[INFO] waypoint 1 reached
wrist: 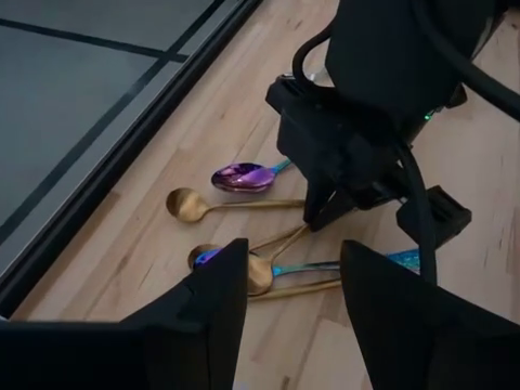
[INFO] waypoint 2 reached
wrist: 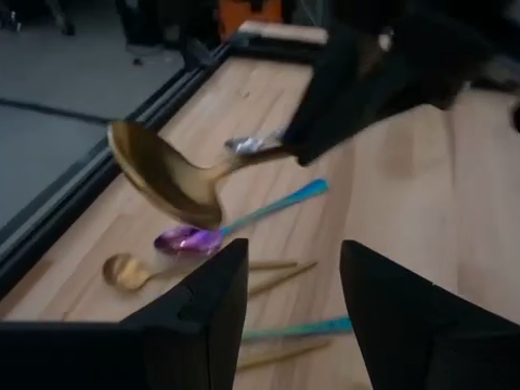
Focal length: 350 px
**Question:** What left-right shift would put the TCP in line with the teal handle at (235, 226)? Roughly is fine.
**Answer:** 2 inches left

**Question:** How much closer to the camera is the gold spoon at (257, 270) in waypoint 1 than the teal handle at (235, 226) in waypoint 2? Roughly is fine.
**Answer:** 2 inches

